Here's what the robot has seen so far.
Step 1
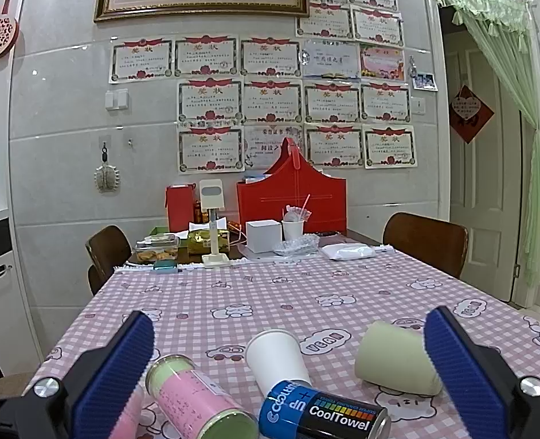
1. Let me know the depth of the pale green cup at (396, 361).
The camera is 35.9 centimetres from the pale green cup at (396, 361).
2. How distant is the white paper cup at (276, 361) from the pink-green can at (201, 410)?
Around 12.0 centimetres.
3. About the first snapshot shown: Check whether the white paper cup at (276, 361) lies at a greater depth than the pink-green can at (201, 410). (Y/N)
Y
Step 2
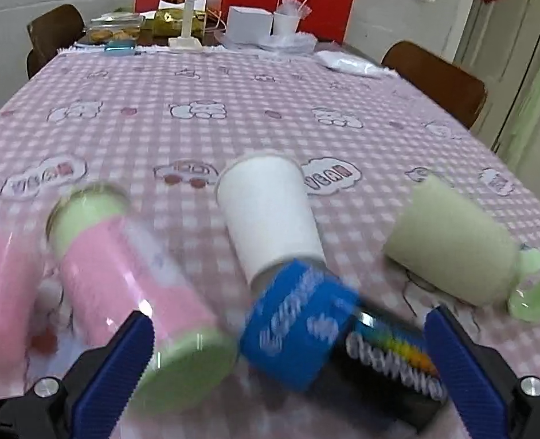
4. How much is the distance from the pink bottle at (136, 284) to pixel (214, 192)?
I'd say 17.9 centimetres.
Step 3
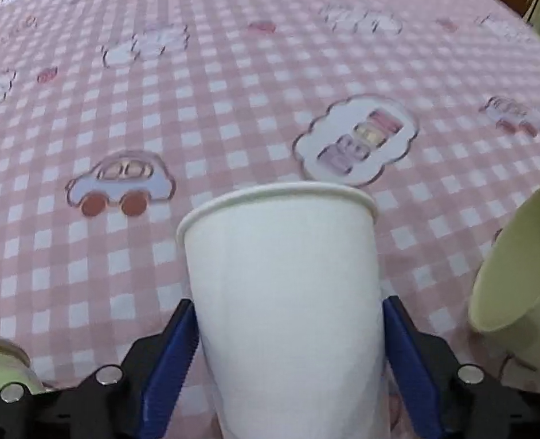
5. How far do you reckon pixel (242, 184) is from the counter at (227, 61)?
It's about 12.1 centimetres.
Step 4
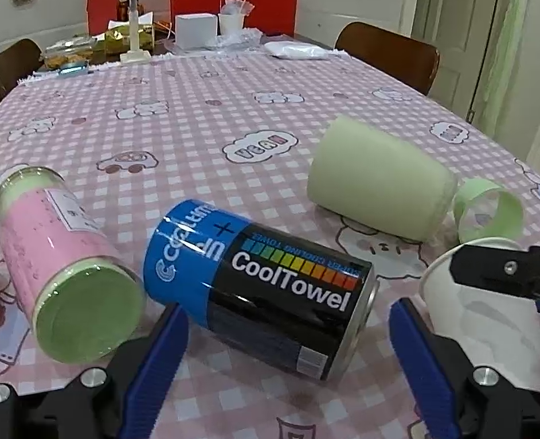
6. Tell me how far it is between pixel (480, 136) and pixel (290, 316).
Looks like 49.6 centimetres.
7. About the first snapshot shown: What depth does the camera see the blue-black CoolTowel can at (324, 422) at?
It's about 26.8 centimetres away.
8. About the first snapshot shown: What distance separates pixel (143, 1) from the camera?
127.3 centimetres from the camera.
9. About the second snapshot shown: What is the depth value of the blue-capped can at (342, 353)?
Around 15.4 centimetres.
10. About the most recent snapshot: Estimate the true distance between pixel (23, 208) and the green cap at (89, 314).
approx 8.3 centimetres
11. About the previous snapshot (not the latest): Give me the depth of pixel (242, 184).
19.0 centimetres, roughly.
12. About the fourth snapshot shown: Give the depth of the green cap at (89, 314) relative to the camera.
15.7 centimetres.
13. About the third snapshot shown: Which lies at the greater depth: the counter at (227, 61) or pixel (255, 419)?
Looks like the counter at (227, 61).
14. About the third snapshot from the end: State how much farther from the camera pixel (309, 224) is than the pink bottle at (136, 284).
Just about 7.9 centimetres.
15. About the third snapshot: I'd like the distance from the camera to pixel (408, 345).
I'd estimate 8.8 centimetres.
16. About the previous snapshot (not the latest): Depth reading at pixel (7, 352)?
10.1 centimetres or so.
